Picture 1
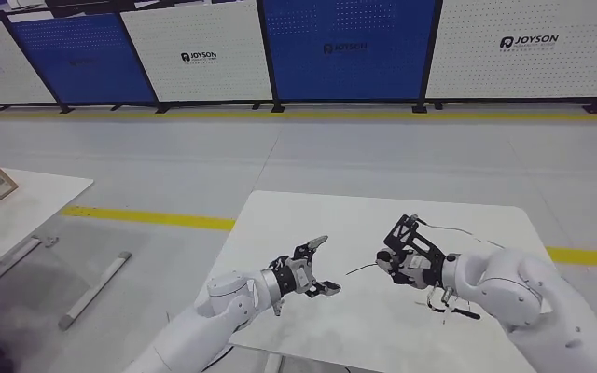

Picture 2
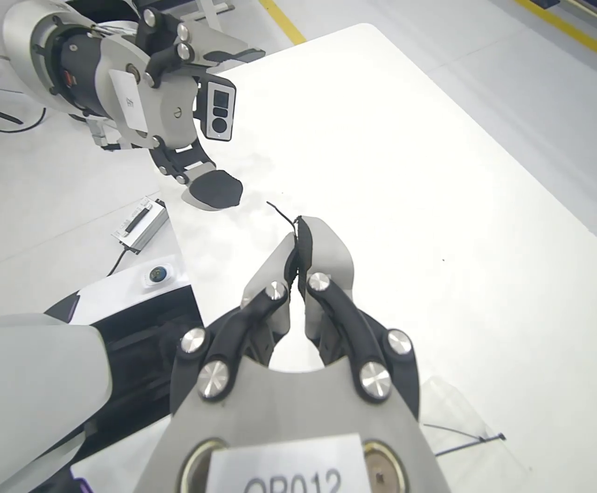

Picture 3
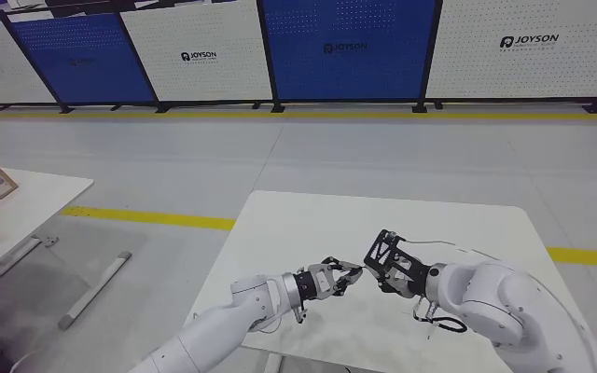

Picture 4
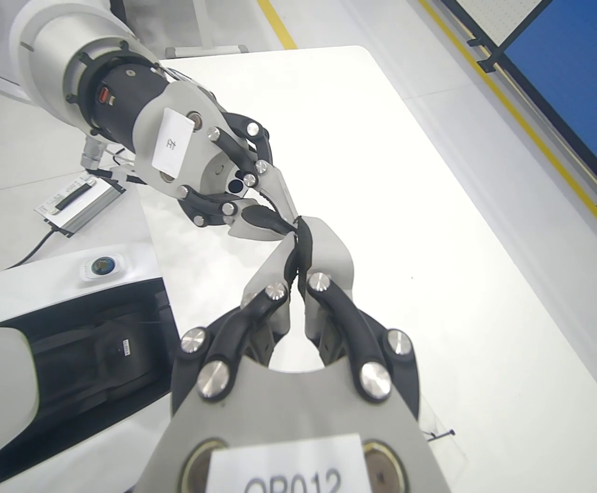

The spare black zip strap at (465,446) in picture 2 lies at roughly 24.8 centimeters from the camera.
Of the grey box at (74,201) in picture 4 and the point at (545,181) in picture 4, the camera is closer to the grey box at (74,201) in picture 4.
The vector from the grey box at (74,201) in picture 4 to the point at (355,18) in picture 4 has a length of 219.9 centimeters.
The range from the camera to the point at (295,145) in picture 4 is 40.0 centimeters.
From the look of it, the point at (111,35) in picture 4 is 12.7 centimeters from the camera.
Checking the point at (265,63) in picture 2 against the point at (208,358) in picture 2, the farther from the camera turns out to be the point at (265,63) in picture 2.
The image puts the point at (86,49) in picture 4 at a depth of 12.1 centimeters.
